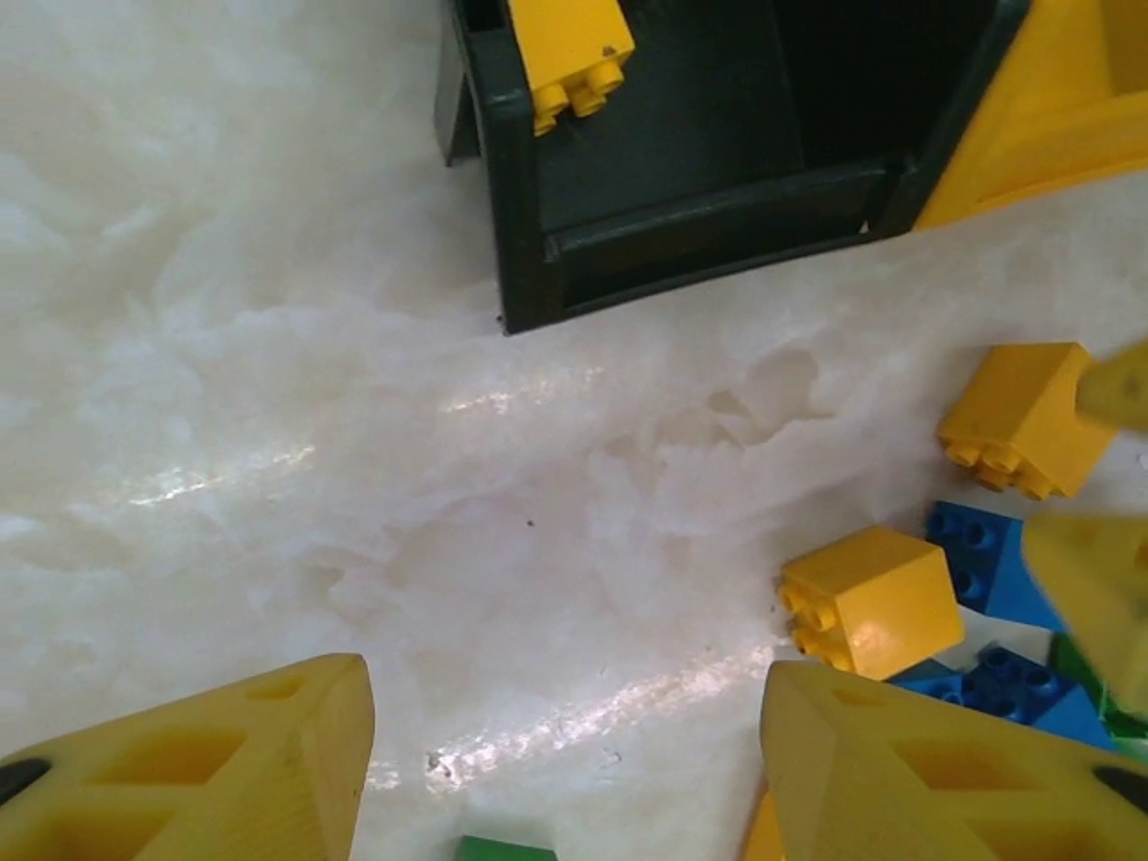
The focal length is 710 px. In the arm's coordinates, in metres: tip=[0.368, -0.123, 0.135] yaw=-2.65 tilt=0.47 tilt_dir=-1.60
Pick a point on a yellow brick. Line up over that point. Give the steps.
Yellow brick: at (870, 600)
Going straight down, the gripper lands at: (467, 530)
Gap right in the picture ≈ 0.115 m
Gap up in the picture ≈ -0.018 m
Picture right, in the arm's axes = (cos(yaw), sin(yaw)) = (cos(-2.65), sin(-2.65)) = (-0.882, -0.472)
Picture up, in the arm's axes = (-sin(yaw), cos(yaw)) = (0.472, -0.882)
Move = gap right · picture right + gap up · picture up = 0.115 · (-0.882, -0.472) + (-0.018) · (0.472, -0.882) = (-0.110, -0.038) m
Target = tip + move = (0.368, -0.123) + (-0.110, -0.038) = (0.258, -0.161) m
Length of the move = √((-0.110)² + (-0.038)²) = 0.116 m
Already lined up (within 0.02 m)? 0.116 ≥ 0.02, so no
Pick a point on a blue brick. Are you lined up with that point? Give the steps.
Blue brick: at (1007, 686)
Going straight down, the gripper lands at: (467, 530)
Gap right in the picture ≈ 0.181 m
Gap up in the picture ≈ -0.057 m
Picture right, in the arm's axes = (cos(yaw), sin(yaw)) = (cos(-2.65), sin(-2.65)) = (-0.882, -0.472)
Picture up, in the arm's axes = (-sin(yaw), cos(yaw)) = (0.472, -0.882)
Move = gap right · picture right + gap up · picture up = 0.181 · (-0.882, -0.472) + (-0.057) · (0.472, -0.882) = (-0.187, -0.035) m
Target = tip + move = (0.368, -0.123) + (-0.187, -0.035) = (0.181, -0.158) m
Length of the move = √((-0.187)² + (-0.035)²) = 0.190 m
Lined up (within 0.02 m)? 0.190 ≥ 0.02, so no
